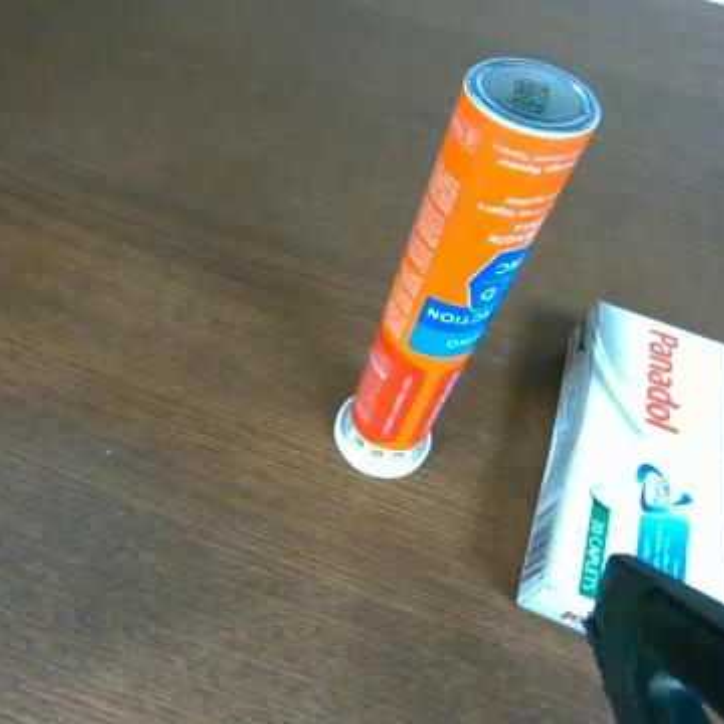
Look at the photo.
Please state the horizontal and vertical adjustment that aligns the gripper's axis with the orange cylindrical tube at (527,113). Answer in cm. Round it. 5 cm to the right and 6 cm up.
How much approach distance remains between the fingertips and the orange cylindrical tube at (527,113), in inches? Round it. Roughly 3 in.
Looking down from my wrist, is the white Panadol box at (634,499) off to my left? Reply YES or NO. NO.
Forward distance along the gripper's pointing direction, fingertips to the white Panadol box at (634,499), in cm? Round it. Roughly 9 cm.
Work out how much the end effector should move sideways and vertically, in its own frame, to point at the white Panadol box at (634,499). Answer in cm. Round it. 11 cm to the right and 6 cm down.
